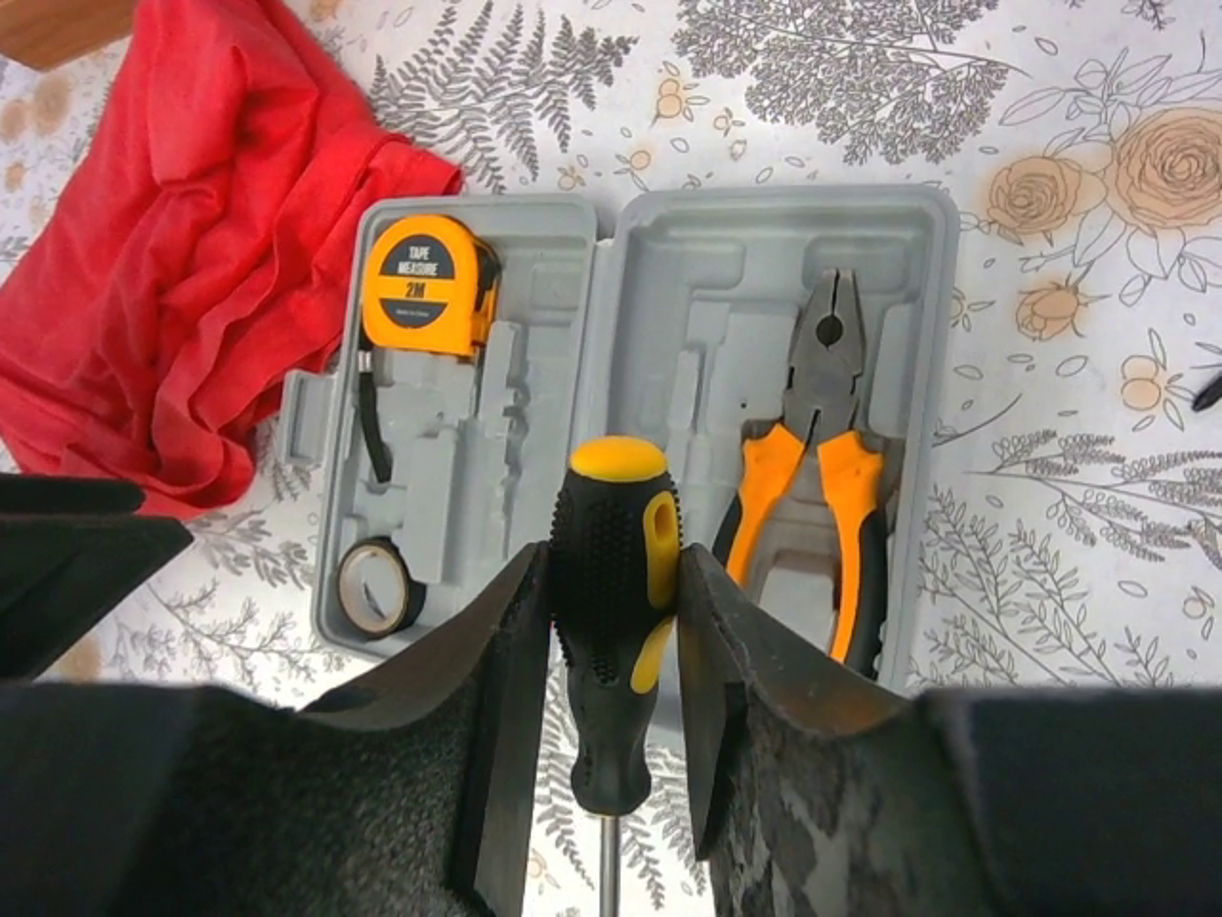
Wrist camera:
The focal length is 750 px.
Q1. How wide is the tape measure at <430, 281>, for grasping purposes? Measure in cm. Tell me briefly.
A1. 6.0cm

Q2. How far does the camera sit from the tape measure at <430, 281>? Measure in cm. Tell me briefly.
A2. The tape measure at <430, 281> sits about 31.3cm away.

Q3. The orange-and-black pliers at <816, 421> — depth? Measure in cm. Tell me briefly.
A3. 25.5cm or so.

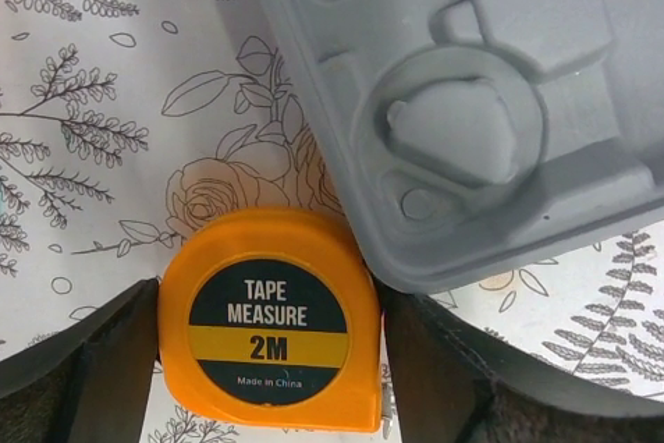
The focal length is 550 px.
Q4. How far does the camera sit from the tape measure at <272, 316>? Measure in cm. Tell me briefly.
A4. The tape measure at <272, 316> sits about 13.5cm away.

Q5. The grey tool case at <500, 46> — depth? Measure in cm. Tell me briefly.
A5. 11.6cm or so.

